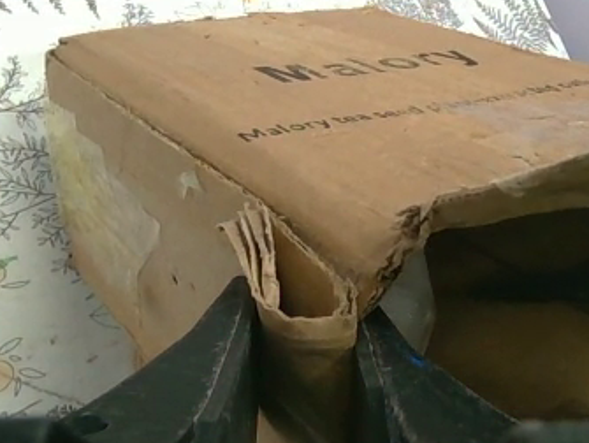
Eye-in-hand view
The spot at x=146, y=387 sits nine centimetres from the camera.
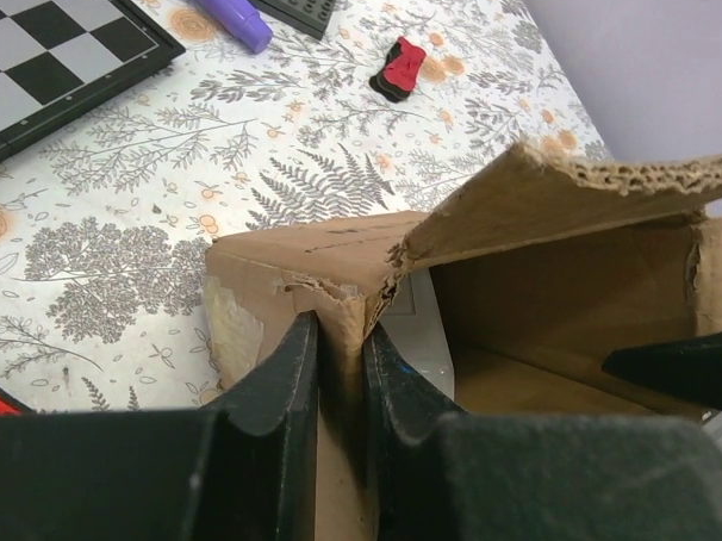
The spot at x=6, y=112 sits thirty centimetres from the camera.
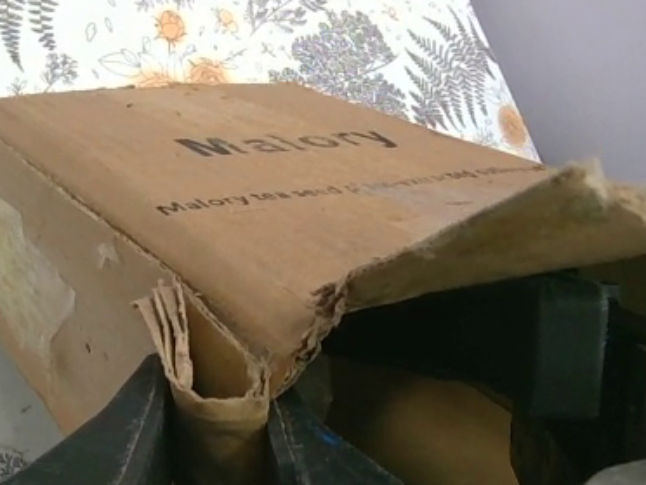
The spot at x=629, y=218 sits eleven centimetres from the camera.
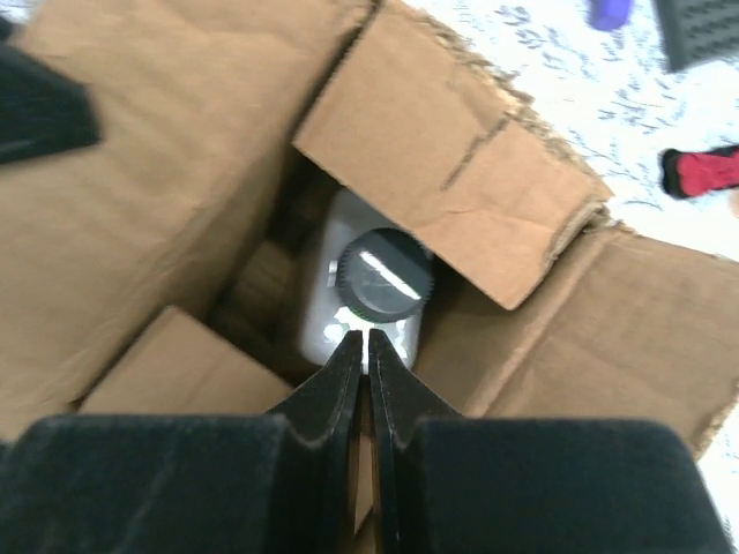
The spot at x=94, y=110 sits ten centimetres from the camera.
